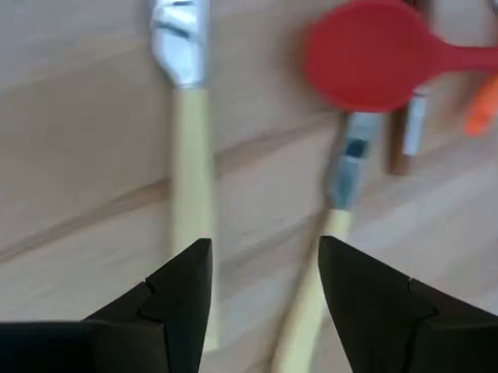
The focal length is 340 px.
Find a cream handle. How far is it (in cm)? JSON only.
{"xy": [193, 208], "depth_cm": 13.0}
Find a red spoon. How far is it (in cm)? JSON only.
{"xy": [376, 53], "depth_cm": 12.9}
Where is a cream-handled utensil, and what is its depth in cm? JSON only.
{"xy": [180, 17], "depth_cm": 10.9}
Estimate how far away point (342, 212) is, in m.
0.162
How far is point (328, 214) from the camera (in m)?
0.161
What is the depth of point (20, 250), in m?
0.109
